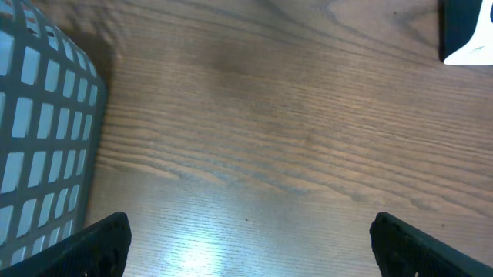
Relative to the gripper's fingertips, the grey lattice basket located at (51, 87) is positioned 0.149 m to the left, 0.025 m up and 0.115 m forward.
